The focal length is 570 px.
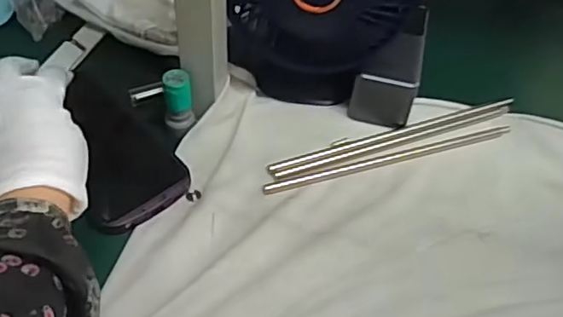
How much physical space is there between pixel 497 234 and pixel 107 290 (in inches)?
11.16

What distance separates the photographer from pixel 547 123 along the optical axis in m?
0.516

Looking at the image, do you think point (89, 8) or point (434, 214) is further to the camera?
point (89, 8)

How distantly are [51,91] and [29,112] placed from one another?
0.025 meters

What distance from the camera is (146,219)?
41.6 cm

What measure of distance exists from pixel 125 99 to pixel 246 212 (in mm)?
157

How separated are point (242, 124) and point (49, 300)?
23.9cm

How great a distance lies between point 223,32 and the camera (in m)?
0.450

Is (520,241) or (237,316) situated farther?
(520,241)

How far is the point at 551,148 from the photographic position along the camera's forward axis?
50.0cm

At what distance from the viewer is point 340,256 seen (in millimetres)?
408

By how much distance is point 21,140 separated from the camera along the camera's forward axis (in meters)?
0.336

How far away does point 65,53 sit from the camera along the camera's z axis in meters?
0.542

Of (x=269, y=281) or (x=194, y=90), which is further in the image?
(x=194, y=90)

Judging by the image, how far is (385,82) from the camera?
1.545 ft

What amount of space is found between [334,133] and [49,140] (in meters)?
0.238

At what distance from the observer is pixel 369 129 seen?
502mm

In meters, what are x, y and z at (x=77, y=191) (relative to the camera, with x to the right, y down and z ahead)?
(-0.123, 0.020, 0.344)

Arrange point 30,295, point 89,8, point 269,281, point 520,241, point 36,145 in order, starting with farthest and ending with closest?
point 89,8 → point 520,241 → point 269,281 → point 36,145 → point 30,295

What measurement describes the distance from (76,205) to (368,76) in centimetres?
25.2

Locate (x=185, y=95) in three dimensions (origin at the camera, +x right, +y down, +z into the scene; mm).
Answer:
(-75, -50, 449)

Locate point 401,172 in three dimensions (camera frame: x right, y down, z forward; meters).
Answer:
(0.097, 0.011, 0.463)

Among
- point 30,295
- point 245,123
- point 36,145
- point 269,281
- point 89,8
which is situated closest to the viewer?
point 30,295
